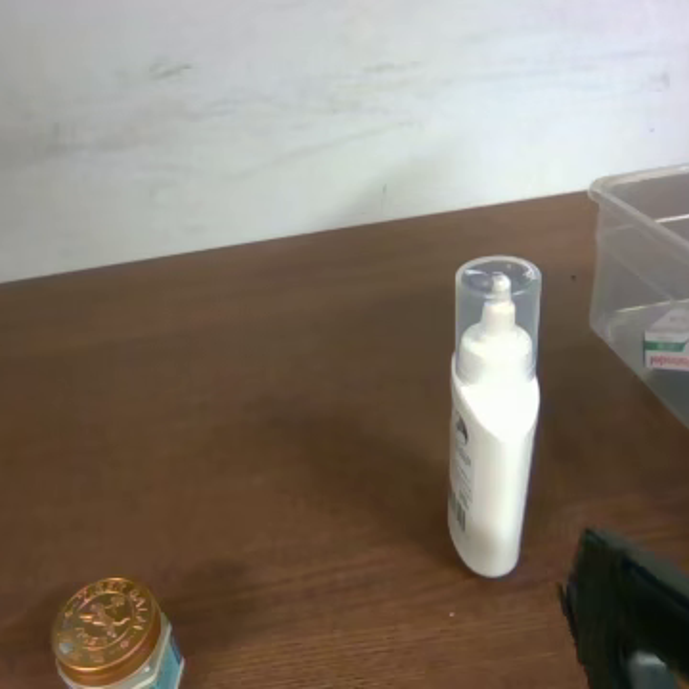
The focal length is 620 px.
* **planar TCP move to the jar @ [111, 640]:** Left 56 mm / down 117 mm
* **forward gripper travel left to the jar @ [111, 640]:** 79 mm
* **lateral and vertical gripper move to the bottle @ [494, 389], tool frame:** Right 81 mm / down 41 mm
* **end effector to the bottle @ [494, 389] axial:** 125 mm
